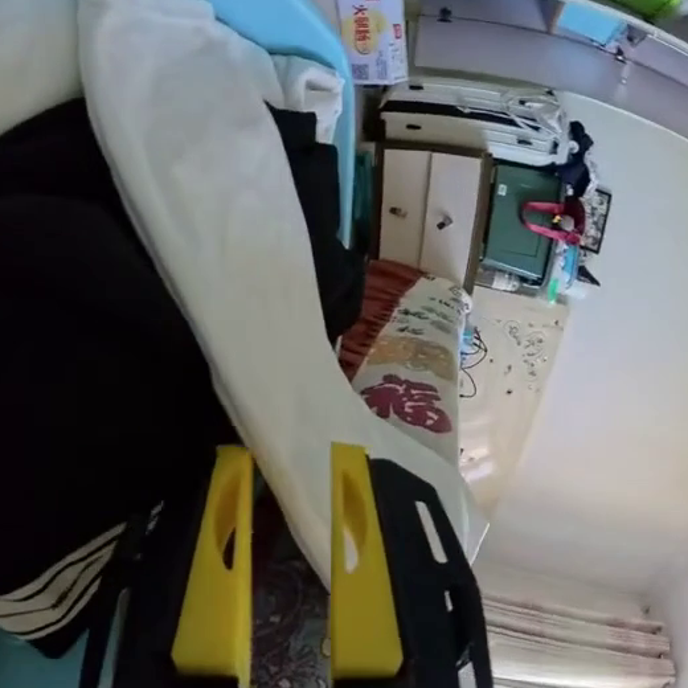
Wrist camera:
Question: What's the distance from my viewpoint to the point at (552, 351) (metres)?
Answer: ~1.920 metres

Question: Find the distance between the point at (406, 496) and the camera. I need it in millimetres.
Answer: ~94 millimetres

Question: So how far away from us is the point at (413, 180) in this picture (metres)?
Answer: ~1.370 metres

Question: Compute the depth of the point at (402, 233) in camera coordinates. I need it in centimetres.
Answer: ~144.0 centimetres

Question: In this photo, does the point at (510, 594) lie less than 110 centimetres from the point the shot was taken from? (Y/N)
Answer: N

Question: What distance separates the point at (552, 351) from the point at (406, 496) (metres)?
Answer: ~2.148 metres

